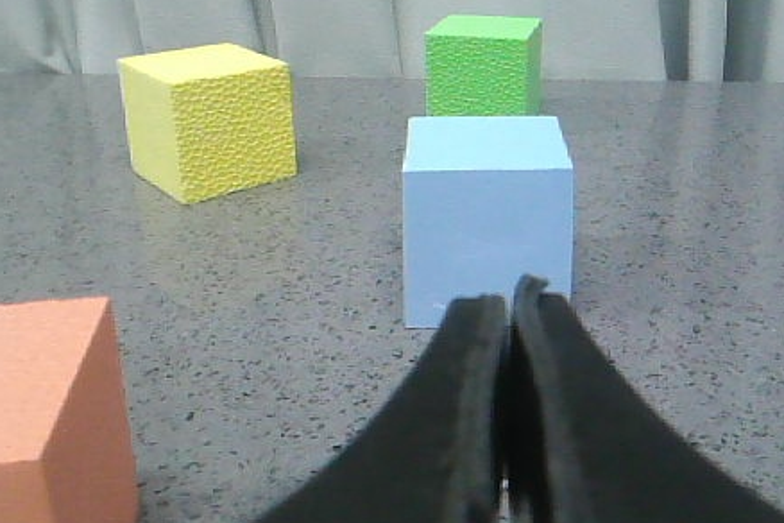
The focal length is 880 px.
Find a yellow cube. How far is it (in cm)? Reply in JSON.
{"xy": [208, 111], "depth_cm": 41.1}
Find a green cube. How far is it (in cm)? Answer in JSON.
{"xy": [482, 58], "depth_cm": 50.3}
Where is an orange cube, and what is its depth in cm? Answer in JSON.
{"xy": [33, 457], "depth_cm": 15.6}
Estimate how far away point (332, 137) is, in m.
0.515
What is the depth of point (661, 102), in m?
0.591
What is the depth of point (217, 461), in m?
0.247
